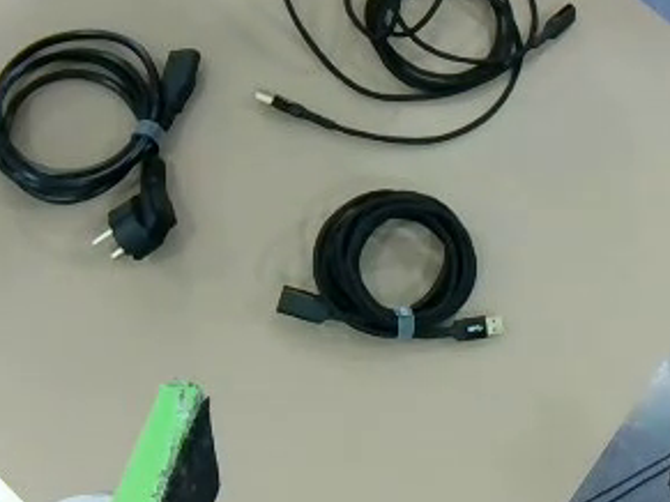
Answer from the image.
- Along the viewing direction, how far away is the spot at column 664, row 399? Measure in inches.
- 58.6 in
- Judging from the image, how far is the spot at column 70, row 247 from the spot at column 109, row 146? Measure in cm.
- 7.6 cm
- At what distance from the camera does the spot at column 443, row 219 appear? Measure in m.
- 0.548 m
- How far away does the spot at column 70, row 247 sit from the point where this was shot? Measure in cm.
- 53.7 cm
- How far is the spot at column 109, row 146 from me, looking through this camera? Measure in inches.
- 22.0 in
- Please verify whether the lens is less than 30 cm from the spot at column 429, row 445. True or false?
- false
